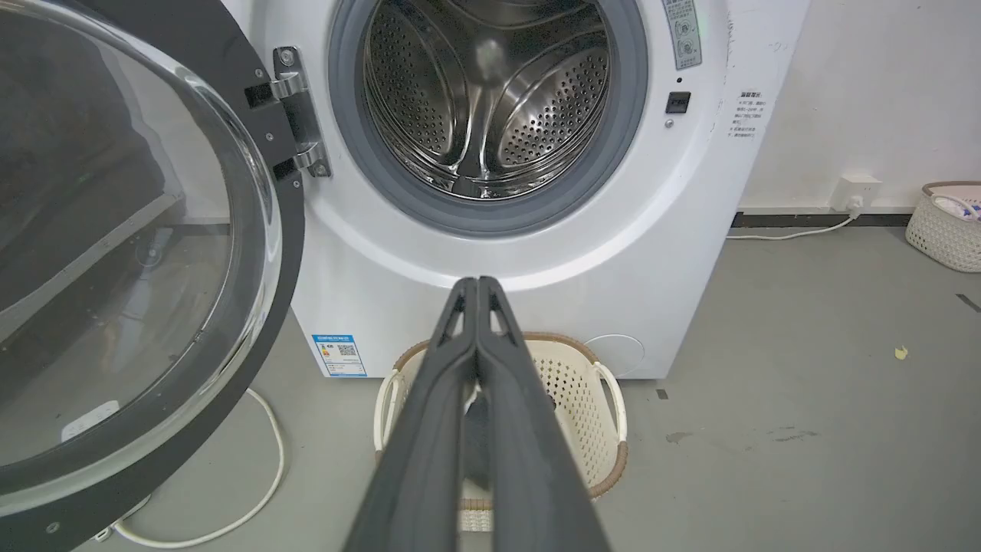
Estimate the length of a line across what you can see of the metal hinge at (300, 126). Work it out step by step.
True size ≈ 13.8 cm
Endpoints: (279, 48), (314, 176)
Apparent size = √((314 − 279)² + (176 − 48)²) = 133 px
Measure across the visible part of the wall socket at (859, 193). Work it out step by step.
True size ≈ 11.5 cm
Endpoints: (832, 193), (878, 193)
Apparent size = 878 − 832 = 46 px
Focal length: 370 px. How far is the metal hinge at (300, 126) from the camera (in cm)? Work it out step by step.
Depth = focal length × true size / apparent size = 370 × 13.8 / 133 = 38.4 cm
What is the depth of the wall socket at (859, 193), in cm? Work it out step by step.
Depth = focal length × true size / apparent size = 370 × 11.5 / 46 = 92.5 cm
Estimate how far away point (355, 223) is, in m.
0.492
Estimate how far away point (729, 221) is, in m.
0.448
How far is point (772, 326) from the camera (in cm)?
75.9
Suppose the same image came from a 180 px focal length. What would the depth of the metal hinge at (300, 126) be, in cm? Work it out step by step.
Depth = focal length × true size / apparent size = 180 × 13.8 / 133 = 18.7 cm
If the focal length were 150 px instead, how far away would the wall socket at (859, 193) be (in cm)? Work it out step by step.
Depth = focal length × true size / apparent size = 150 × 11.5 / 46 = 37.5 cm
